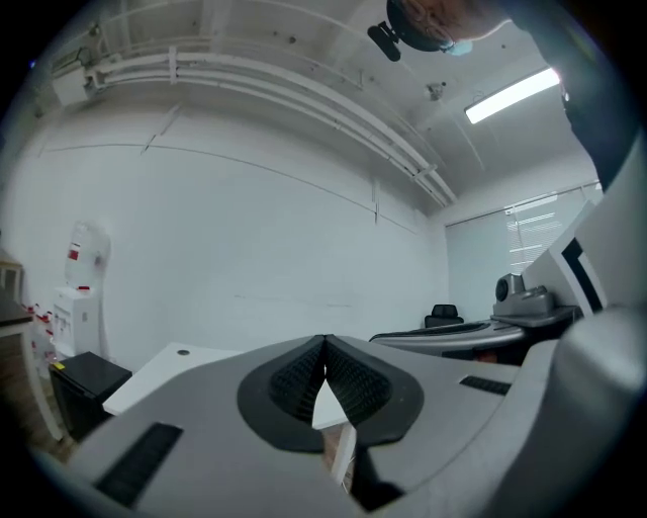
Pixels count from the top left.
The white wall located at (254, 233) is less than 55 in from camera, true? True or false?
true
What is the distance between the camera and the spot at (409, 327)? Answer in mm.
Somewhere near 1664 mm.
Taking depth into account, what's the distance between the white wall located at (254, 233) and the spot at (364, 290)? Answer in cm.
About 108.5 cm.
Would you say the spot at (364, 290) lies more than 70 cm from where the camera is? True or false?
true
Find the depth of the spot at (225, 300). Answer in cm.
Roughly 90.9 cm.
